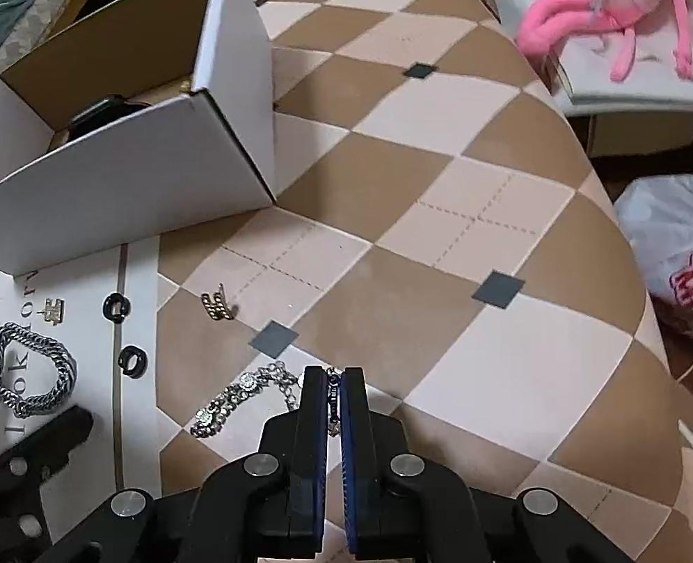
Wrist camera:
[INFO] far object the point at <560, 508> vs the point at <169, 257>: The point at <169, 257>
[INFO] far object the point at <523, 274> vs the point at <62, 41>: The point at <62, 41>
[INFO] far object the point at <668, 226> vs the point at <557, 349>: The point at <668, 226>
[INFO] estimated depth of the point at <199, 182>: 15.7 centimetres
[INFO] distance the point at <560, 508> to the point at <668, 226>: 56.1 centimetres
[INFO] the point at <62, 41>–the point at <557, 349> distance: 29.3 centimetres
